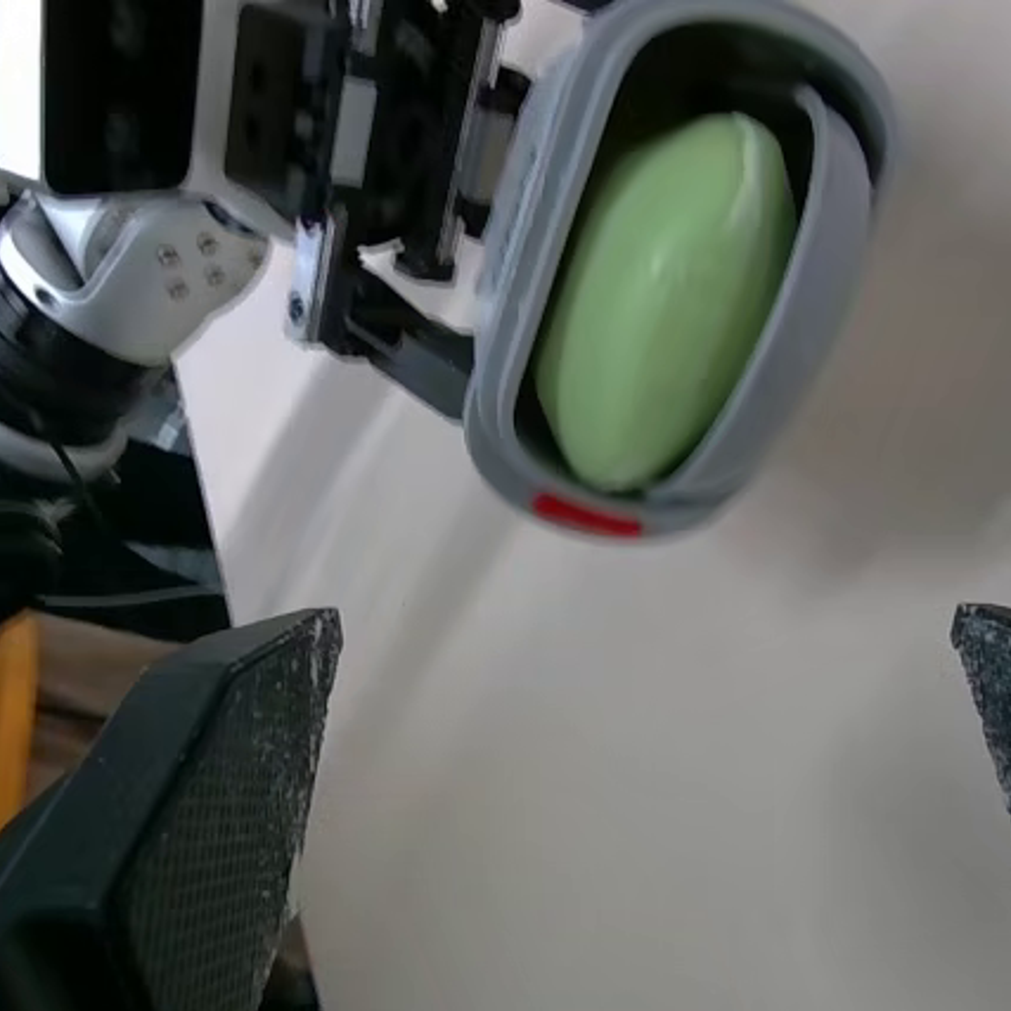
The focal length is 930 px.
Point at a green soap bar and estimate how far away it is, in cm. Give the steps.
Position in the image: (680, 254)
Edges: (589, 483), (737, 113)
Span in the image = √((737 - 589)² + (483 - 113)²) = 399 px
Real span ≈ 4.9 cm
Distance from the camera = focal length · real span / span in the image = 930 · 4.9 / 399 = 11.4 cm
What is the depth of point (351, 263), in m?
0.18
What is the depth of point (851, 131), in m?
0.12
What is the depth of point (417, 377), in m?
0.19
